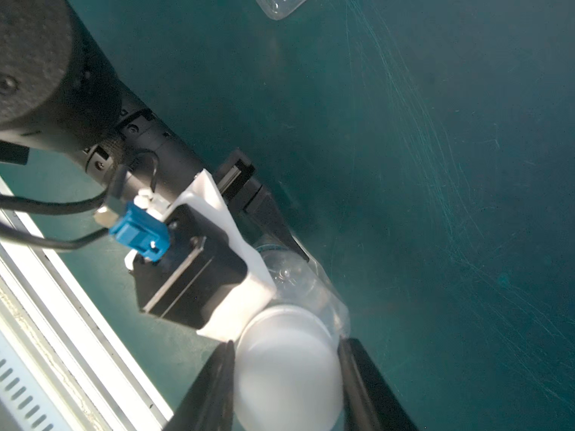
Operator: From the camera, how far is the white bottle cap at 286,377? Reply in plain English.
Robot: The white bottle cap at 286,377 lies at roughly 0.091 meters from the camera.
